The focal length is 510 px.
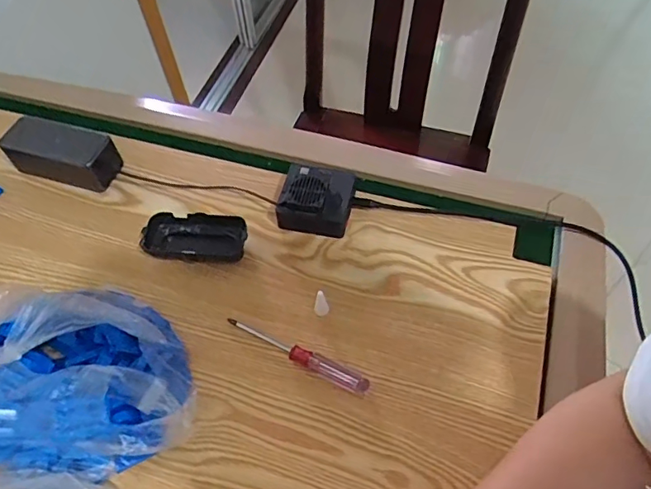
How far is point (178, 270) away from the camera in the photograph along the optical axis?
21.76 inches

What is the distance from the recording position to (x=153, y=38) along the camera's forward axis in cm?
125.8

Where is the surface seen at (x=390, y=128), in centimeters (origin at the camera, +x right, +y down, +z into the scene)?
(14.5, -25.9, 114.8)

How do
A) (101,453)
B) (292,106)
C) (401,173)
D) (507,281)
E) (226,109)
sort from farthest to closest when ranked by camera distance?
(226,109) → (292,106) → (401,173) → (507,281) → (101,453)

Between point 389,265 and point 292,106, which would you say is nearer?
point 389,265

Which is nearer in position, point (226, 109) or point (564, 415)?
point (564, 415)

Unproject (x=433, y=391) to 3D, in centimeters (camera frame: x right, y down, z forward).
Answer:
(9.9, 13.4, 46.9)

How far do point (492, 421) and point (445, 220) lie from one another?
22.3cm

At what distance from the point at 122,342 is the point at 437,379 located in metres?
0.296

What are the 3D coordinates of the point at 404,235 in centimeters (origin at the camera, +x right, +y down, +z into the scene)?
(8.7, -1.0, 56.9)

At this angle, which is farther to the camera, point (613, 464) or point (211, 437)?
point (211, 437)

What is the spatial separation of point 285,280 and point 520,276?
0.246 meters

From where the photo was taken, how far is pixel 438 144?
1158 mm

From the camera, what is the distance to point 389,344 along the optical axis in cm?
49.9

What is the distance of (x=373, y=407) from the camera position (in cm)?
46.1

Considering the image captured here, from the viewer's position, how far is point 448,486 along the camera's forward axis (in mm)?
426

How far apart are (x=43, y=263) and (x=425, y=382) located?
1.396 ft

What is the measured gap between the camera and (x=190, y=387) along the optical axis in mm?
466

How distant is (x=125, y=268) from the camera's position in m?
0.556

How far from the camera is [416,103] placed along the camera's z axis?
1105 millimetres

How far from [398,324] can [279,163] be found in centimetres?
26.6

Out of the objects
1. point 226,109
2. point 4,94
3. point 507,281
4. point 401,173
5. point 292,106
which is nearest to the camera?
point 507,281

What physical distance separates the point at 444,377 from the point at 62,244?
0.437 m
